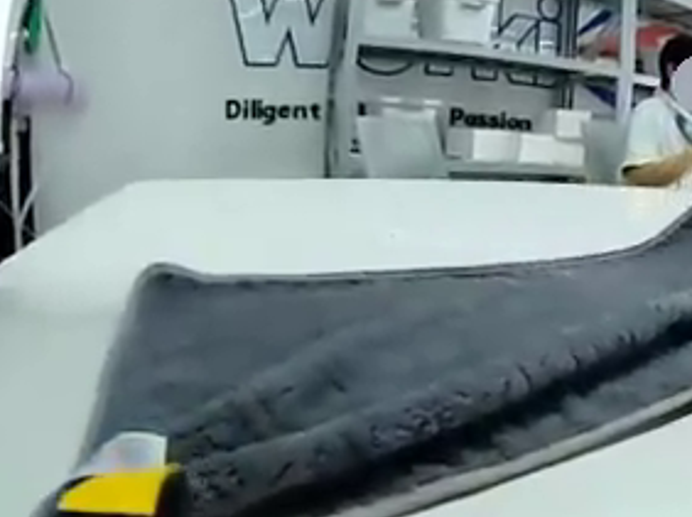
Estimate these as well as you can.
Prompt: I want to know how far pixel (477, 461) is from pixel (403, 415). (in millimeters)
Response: 41 millimeters

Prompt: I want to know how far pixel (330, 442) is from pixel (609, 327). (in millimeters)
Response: 212 millimeters

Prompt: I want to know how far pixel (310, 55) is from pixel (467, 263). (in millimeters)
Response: 2331 millimeters

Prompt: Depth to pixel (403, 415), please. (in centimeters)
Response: 23.2 centimeters

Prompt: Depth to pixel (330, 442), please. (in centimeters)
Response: 21.7 centimeters

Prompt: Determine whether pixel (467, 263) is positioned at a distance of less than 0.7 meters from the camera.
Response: yep

